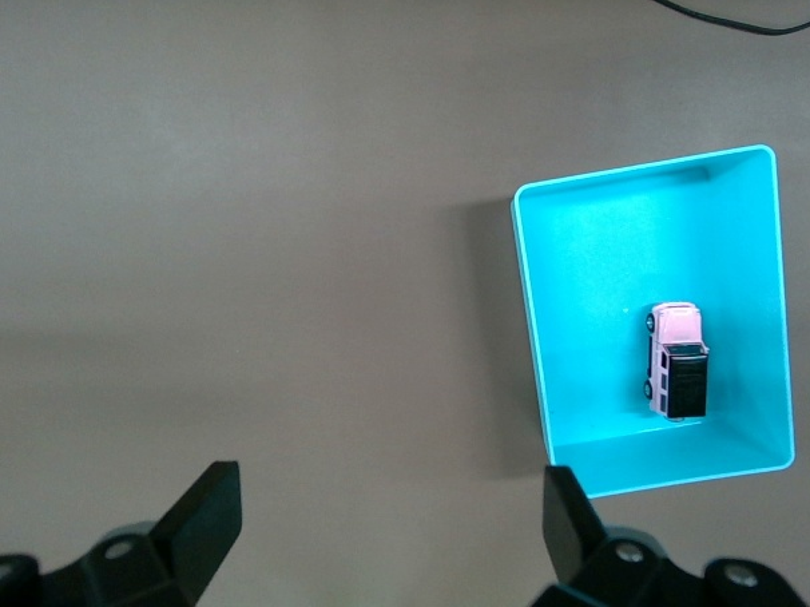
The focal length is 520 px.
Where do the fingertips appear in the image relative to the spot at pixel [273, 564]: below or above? above
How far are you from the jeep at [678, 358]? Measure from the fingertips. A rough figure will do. roughly 44cm
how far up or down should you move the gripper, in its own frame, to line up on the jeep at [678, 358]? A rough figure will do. down by 5cm
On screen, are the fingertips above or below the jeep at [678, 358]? below
